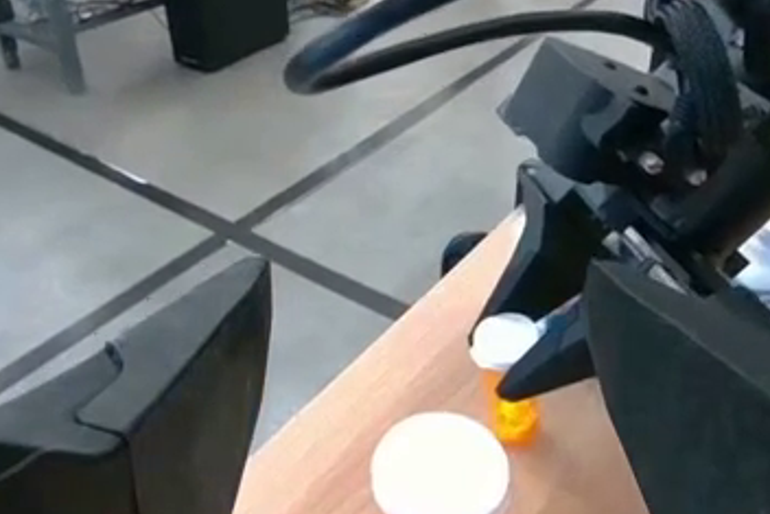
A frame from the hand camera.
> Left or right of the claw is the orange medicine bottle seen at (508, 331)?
right
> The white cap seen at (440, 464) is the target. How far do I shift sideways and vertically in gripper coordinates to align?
right 1.0 cm, then down 11.5 cm
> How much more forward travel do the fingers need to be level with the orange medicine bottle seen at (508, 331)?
about 16.1 cm
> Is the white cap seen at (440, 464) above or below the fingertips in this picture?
below
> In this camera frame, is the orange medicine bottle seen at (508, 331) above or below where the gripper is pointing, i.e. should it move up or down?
down
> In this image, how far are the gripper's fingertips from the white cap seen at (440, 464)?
about 14.6 cm
